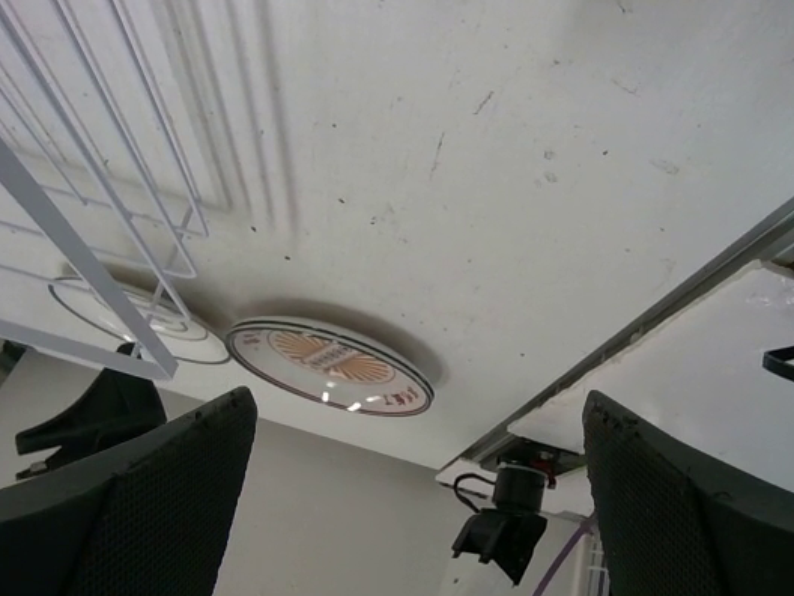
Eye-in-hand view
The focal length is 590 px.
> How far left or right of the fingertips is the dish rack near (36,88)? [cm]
The side offset from the fingertips to the dish rack near (36,88) works out to 21.7 centimeters to the left.
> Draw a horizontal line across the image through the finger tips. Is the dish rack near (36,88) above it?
Yes.
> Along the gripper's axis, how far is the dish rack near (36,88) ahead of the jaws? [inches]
Counting only the direction the gripper points, the dish rack near (36,88) is ahead of the jaw tips by 8.8 inches.
